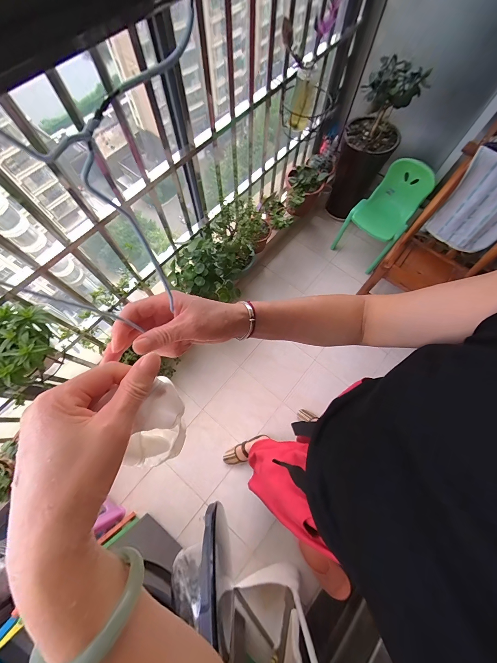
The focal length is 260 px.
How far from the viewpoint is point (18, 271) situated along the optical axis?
678mm

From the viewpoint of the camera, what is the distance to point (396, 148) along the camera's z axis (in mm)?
1398

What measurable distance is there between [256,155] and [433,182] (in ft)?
3.301

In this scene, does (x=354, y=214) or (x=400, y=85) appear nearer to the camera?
(x=400, y=85)

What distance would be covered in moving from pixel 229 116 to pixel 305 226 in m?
0.991

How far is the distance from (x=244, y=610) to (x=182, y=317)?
1.431m

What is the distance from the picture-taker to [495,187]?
3.482 ft

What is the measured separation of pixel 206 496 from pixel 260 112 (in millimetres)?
1666

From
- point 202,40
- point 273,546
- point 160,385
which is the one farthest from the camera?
point 273,546

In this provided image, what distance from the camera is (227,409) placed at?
1356 mm

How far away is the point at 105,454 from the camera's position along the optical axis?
16.0 centimetres

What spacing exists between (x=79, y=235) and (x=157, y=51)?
0.506m

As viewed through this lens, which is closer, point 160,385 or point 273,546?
point 160,385

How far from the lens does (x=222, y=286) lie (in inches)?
46.70

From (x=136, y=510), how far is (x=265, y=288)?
4.515 ft

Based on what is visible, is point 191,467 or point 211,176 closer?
point 211,176

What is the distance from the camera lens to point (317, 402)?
1.343m

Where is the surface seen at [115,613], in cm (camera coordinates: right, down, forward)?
(-8.0, 16.8, 15.3)

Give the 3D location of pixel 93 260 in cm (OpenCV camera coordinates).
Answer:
(-55.2, -25.3, 91.6)

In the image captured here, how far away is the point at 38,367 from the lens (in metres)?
0.644

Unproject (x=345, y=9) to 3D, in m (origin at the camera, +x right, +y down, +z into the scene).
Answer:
(0.368, -1.222, 0.974)

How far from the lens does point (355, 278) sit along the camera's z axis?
5.304 ft

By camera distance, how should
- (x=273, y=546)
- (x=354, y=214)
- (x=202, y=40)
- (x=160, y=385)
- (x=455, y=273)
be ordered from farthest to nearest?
(x=354, y=214) > (x=455, y=273) > (x=273, y=546) > (x=202, y=40) > (x=160, y=385)
